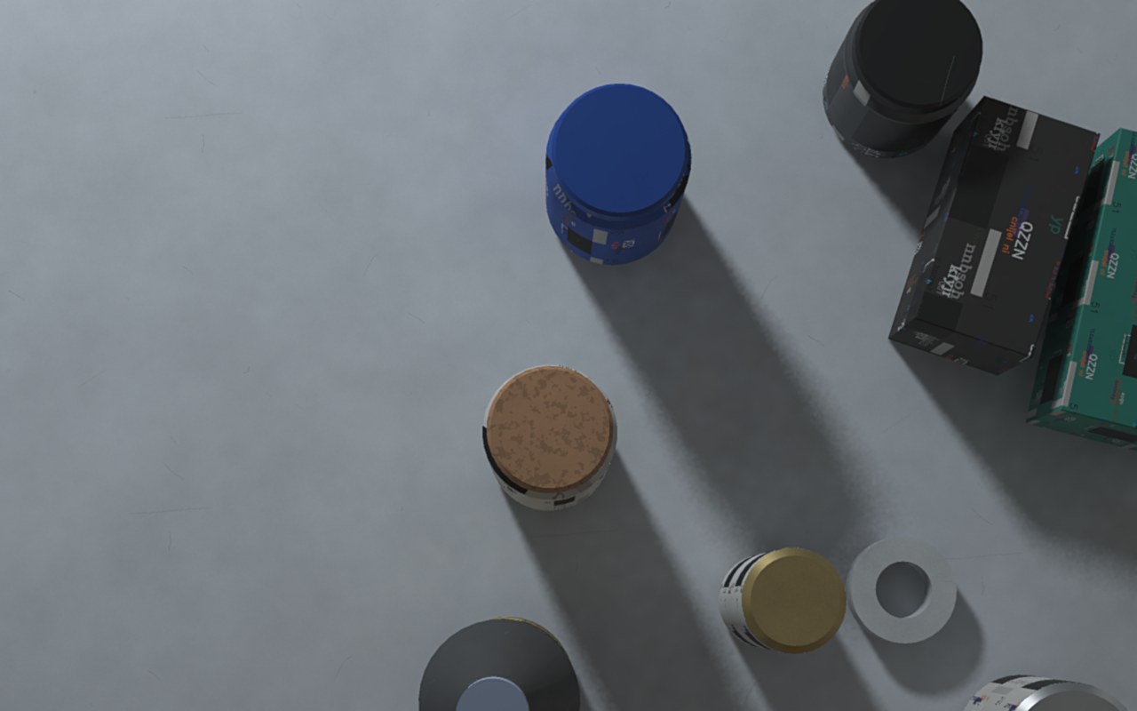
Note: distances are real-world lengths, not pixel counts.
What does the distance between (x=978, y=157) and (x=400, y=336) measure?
1.127ft

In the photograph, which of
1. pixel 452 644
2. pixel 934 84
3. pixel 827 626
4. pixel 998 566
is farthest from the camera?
pixel 998 566

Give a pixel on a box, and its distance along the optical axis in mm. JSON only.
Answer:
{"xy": [994, 236], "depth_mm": 1009}

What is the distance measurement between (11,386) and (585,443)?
1.184ft

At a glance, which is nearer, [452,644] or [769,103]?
[452,644]

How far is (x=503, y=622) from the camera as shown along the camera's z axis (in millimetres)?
869

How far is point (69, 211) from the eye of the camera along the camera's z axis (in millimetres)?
1085

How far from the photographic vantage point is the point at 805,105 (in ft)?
3.605

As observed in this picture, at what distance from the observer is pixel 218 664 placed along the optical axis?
3.448ft

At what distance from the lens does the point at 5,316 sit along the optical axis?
1.076m

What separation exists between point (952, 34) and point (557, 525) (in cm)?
35.2

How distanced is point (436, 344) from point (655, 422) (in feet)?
0.443

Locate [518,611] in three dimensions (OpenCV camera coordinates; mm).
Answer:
(-29, 146, 1057)

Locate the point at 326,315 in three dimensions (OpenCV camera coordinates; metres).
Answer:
(-0.141, -0.024, 1.079)

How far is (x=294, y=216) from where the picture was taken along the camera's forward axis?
1.086m

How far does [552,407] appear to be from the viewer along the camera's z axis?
93.4 centimetres

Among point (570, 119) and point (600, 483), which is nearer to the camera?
point (570, 119)

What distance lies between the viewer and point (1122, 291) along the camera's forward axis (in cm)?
101.1
